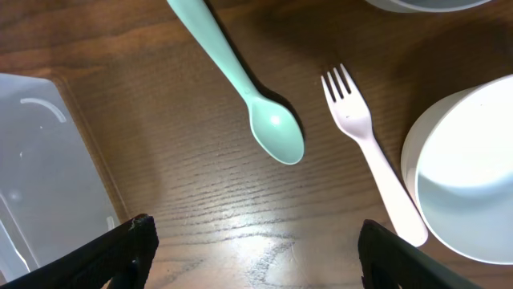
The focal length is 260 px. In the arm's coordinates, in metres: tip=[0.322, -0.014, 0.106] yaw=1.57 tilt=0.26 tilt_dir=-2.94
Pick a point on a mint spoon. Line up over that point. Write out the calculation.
Mint spoon: at (275, 128)
Going straight down, the gripper lands at: (262, 161)
Offset right in the image ≈ 0.009 m
Offset up in the image ≈ 0.028 m
Image right, in the arm's axes = (cos(yaw), sin(yaw)) = (cos(1.57), sin(1.57)) = (0.001, 1.000)
Image up, in the arm's axes = (-sin(yaw), cos(yaw)) = (-1.000, 0.001)
Move = offset right × image right + offset up × image up = 0.009 × (0.001, 1.000) + 0.028 × (-1.000, 0.001) = (-0.028, 0.009) m
Target = tip + move = (0.322, -0.014) + (-0.028, 0.009) = (0.294, -0.005) m
Length of the move = √((-0.028)² + 0.009²) = 0.029 m
Already lined up (within 0.02 m)? 0.029 ≥ 0.02, so no
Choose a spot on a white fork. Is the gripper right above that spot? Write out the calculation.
White fork: at (348, 107)
Going straight down, the gripper lands at: (262, 161)
Offset right in the image ≈ 0.064 m
Offset up in the image ≈ 0.044 m
Image right, in the arm's axes = (cos(yaw), sin(yaw)) = (cos(1.57), sin(1.57)) = (0.001, 1.000)
Image up, in the arm's axes = (-sin(yaw), cos(yaw)) = (-1.000, 0.001)
Move = offset right × image right + offset up × image up = 0.064 × (0.001, 1.000) + 0.044 × (-1.000, 0.001) = (-0.044, 0.064) m
Target = tip + move = (0.322, -0.014) + (-0.044, 0.064) = (0.278, 0.050) m
Length of the move = √((-0.044)² + 0.064²) = 0.078 m
Lined up (within 0.02 m)? 0.078 ≥ 0.02, so no
